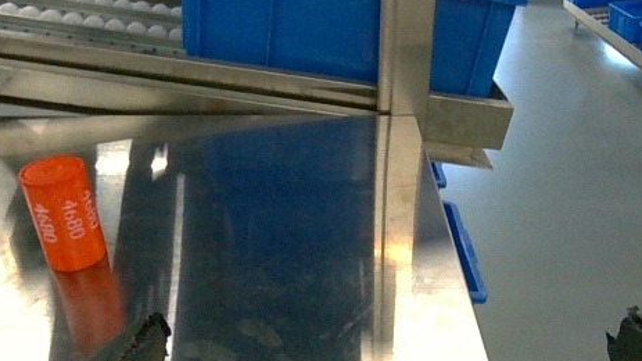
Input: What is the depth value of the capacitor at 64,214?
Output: 16.6 in
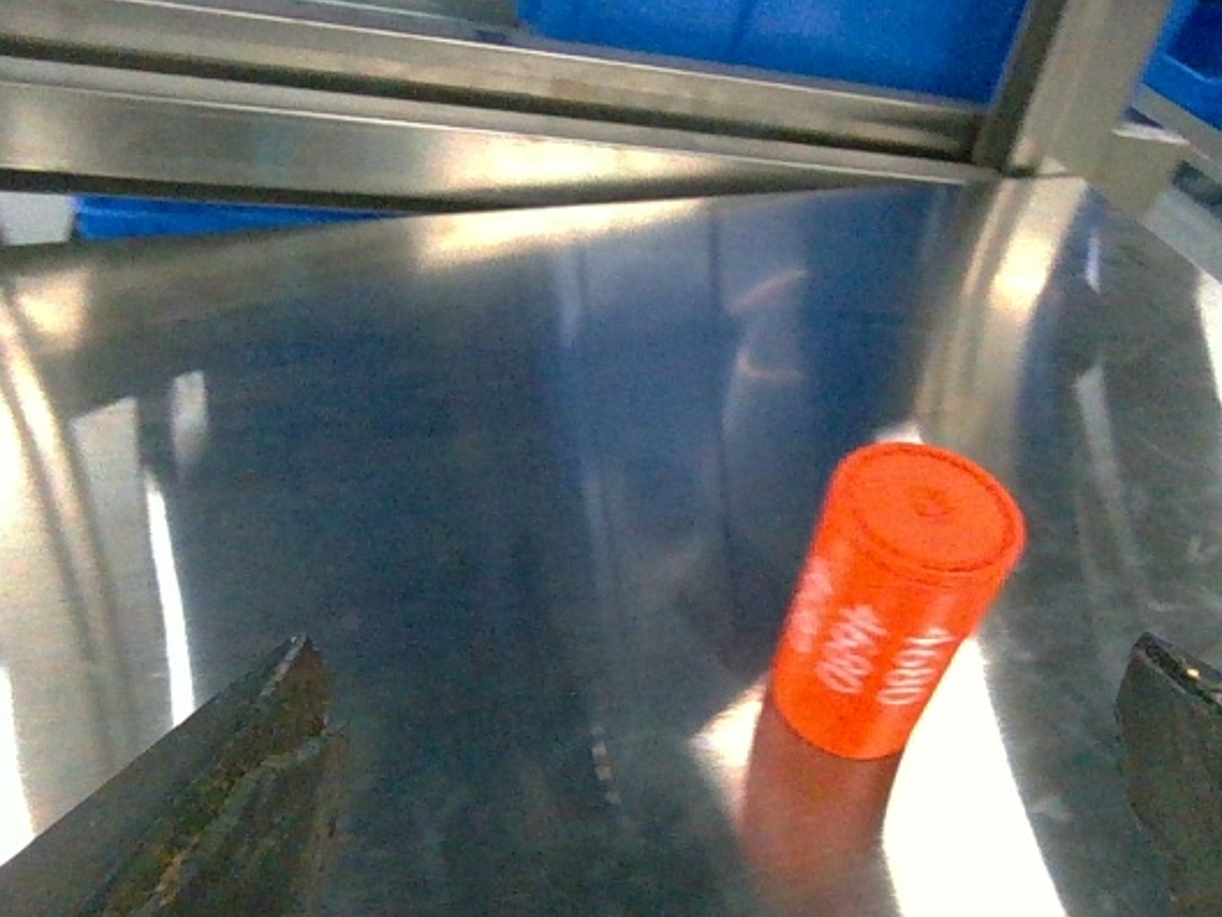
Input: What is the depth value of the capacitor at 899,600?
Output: 8.8 in
